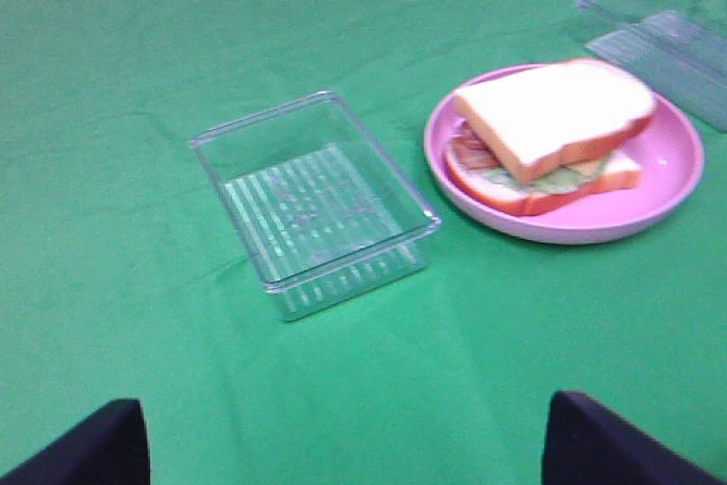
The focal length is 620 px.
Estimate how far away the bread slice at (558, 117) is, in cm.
47.8
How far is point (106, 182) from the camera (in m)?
0.563
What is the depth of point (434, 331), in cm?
42.8
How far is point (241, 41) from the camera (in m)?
0.709
